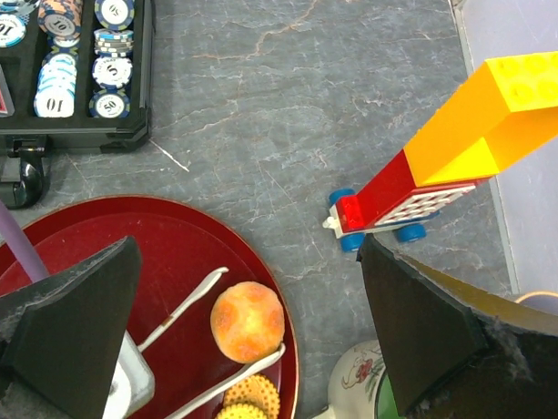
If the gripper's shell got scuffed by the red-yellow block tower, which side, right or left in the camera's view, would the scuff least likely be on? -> left
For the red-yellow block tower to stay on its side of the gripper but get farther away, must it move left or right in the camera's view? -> right
